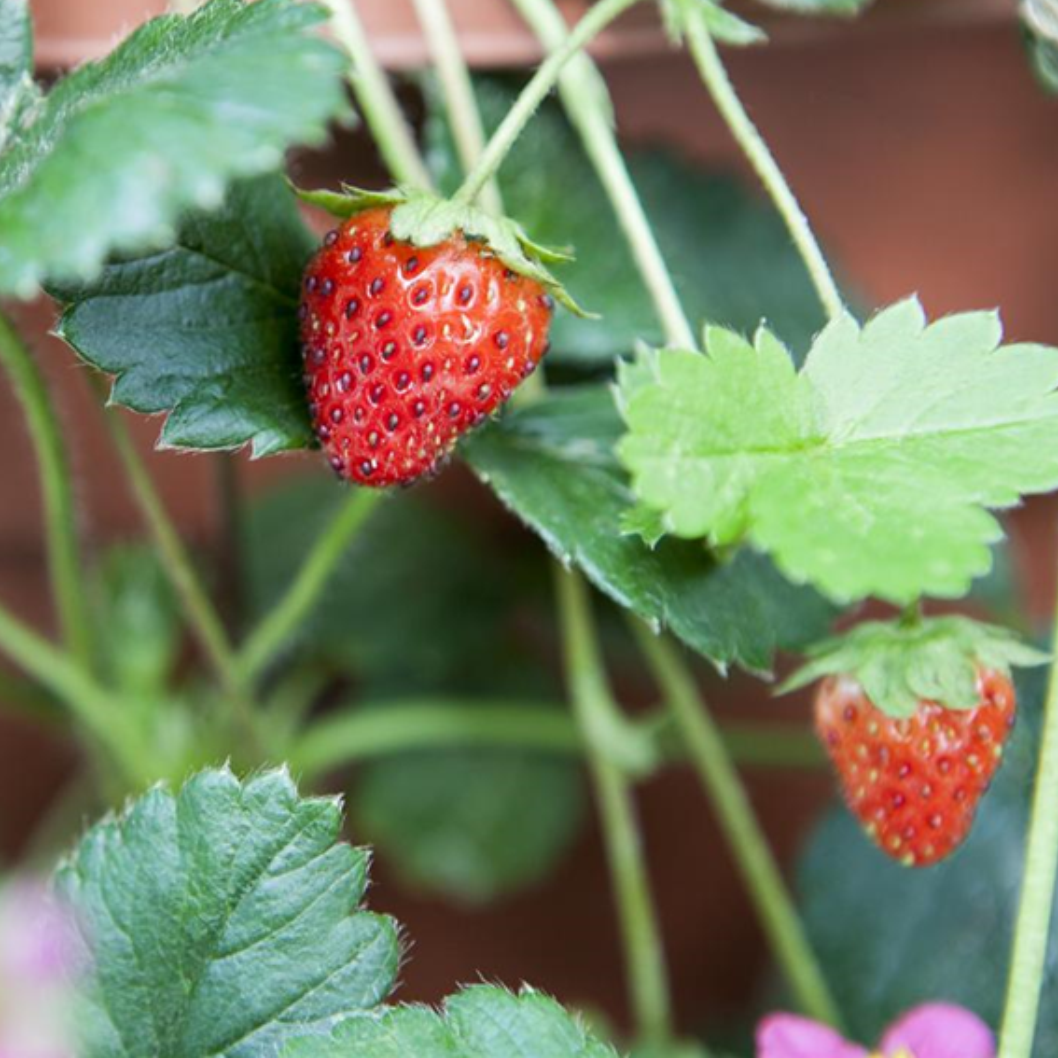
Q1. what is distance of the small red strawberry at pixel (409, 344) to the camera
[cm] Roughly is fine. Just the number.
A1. 21

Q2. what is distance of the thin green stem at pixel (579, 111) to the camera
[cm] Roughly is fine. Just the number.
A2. 25

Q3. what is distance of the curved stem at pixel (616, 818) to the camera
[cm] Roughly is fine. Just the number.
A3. 28

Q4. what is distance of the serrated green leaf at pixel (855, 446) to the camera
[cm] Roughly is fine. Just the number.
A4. 21

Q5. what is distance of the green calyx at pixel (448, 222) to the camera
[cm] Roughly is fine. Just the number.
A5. 21

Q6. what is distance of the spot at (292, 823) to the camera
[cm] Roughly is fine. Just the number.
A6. 21

